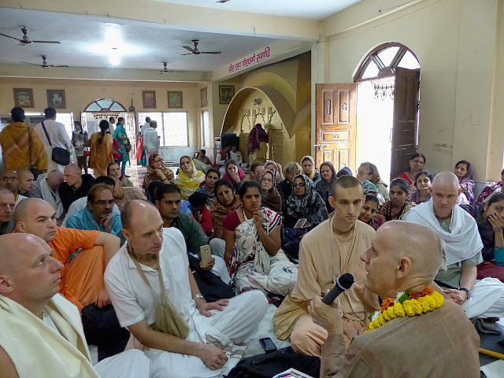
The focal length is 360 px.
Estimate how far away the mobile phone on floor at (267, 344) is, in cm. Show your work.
Endpoints: (263, 337), (272, 352)
Actual size ≈ 12.0 cm
Apparent size = √((272 - 263)² + (352 - 337)²) = 17 px
Distance = focal length · actual size / apparent size = 360 · 12.0 / 17 = 254.1 cm
